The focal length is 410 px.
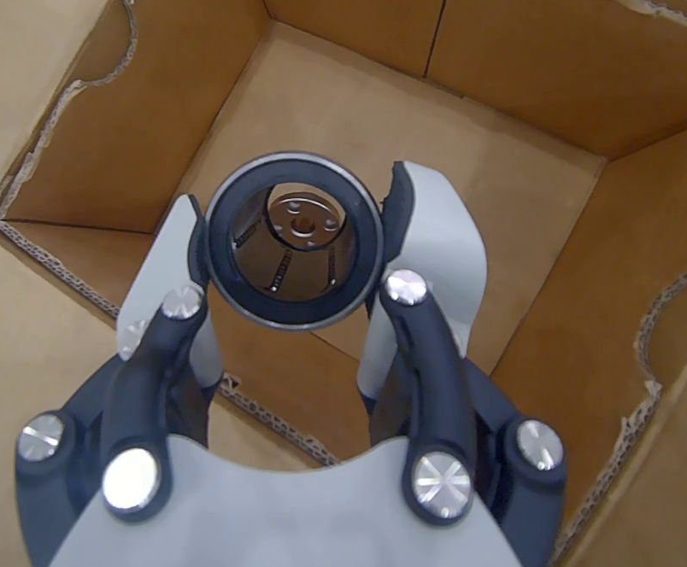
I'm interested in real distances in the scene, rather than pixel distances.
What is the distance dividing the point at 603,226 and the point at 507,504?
0.239m

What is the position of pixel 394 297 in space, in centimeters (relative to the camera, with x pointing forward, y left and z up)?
(8.2, -0.9, -0.2)

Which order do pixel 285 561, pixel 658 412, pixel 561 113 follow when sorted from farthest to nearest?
pixel 561 113, pixel 658 412, pixel 285 561

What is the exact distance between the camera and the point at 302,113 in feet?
1.055

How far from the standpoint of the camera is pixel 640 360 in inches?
7.01

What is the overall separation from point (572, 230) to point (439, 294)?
0.264 metres

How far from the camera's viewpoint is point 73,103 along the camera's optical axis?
0.188 metres

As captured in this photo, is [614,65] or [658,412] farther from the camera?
[614,65]

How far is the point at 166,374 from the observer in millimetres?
77

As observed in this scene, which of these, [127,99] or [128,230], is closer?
[127,99]

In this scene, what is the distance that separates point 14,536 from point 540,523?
21.8 centimetres

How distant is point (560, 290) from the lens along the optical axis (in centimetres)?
27.9

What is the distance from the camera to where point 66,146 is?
0.201 m

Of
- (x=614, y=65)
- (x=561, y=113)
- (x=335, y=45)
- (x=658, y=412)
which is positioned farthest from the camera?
(x=335, y=45)

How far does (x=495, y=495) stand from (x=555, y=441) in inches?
0.60

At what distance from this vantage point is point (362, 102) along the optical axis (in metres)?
0.315

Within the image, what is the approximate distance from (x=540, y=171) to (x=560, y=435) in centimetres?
18.5

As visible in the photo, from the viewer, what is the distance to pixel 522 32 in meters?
0.199

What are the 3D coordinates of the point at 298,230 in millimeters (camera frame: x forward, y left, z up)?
(117, 14, 15)

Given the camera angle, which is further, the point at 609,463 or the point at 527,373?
the point at 527,373

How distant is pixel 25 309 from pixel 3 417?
0.049m

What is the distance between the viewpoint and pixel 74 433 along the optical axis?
70 mm

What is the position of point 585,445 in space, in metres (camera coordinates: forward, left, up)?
(0.188, -0.099, -0.067)
